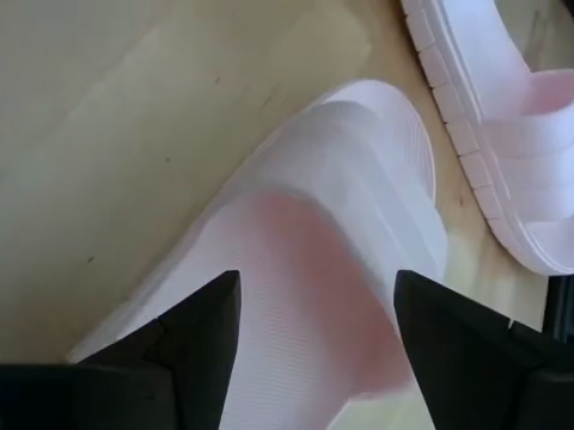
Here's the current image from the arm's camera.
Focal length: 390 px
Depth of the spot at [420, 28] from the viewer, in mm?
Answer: roughly 252 mm
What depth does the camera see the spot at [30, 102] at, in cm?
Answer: roughly 12.8 cm
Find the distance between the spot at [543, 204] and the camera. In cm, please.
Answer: roughly 25.2 cm
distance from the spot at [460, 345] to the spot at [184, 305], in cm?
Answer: roughly 5.4 cm
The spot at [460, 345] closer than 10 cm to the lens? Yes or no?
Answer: yes
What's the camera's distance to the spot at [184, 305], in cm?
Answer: roughly 7.9 cm
